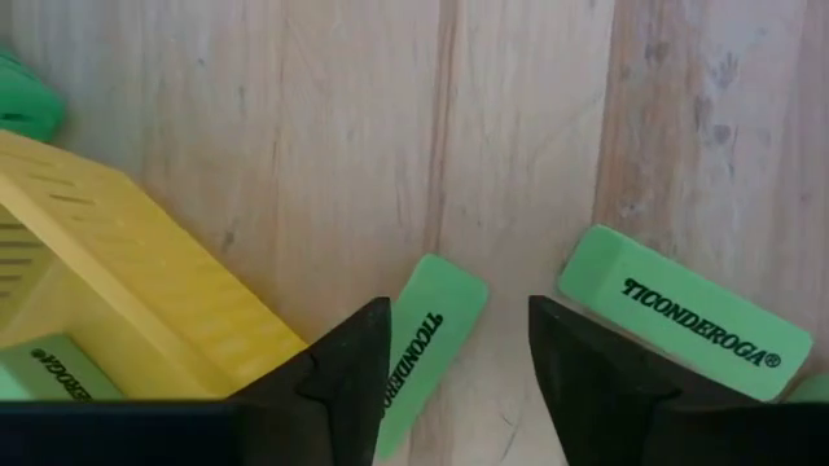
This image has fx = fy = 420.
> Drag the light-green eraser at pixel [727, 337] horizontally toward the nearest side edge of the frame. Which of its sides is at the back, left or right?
left
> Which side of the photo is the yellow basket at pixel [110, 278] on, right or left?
left
